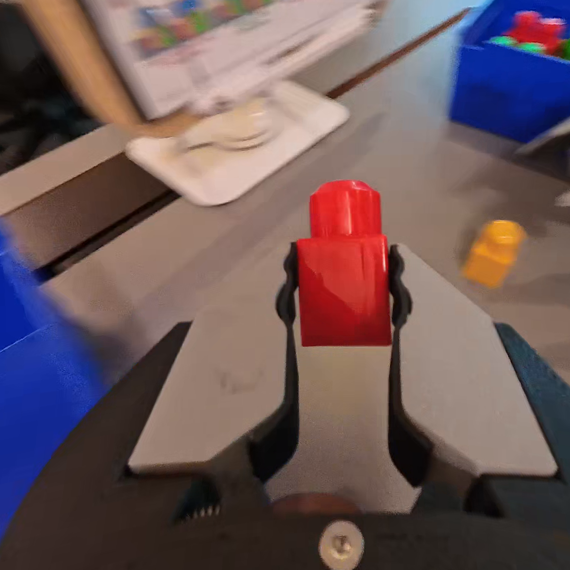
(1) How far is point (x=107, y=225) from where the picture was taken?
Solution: Approximately 16.4 in.
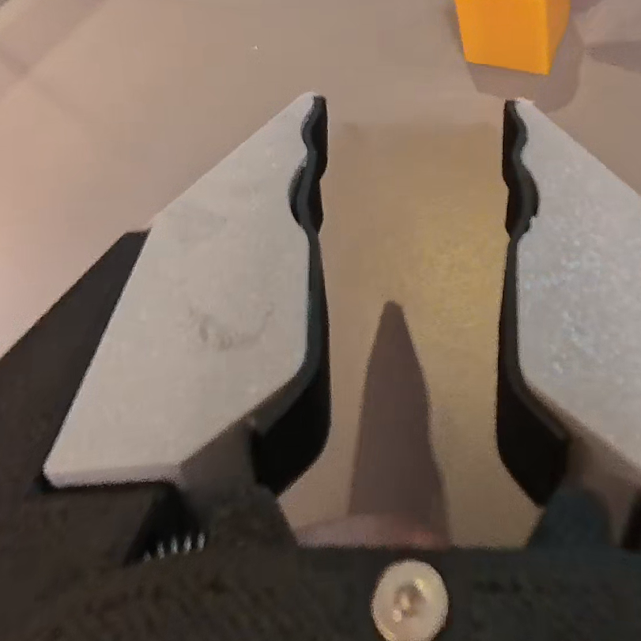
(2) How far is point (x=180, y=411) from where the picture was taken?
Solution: Approximately 3.0 in.
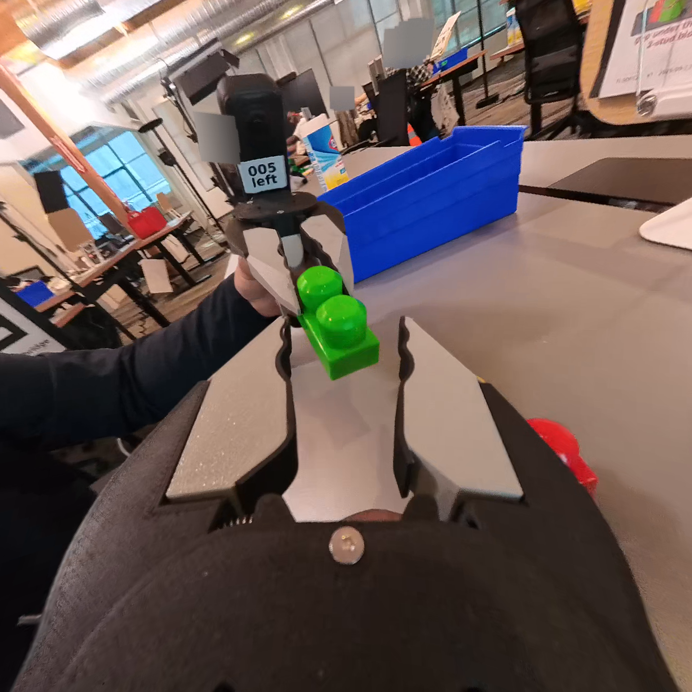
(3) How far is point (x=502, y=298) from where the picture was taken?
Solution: Approximately 11.9 in.
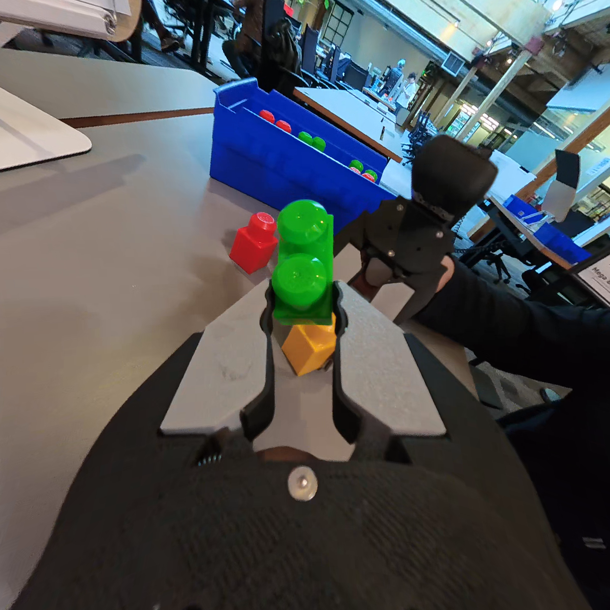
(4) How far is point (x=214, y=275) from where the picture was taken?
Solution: Approximately 10.0 in.
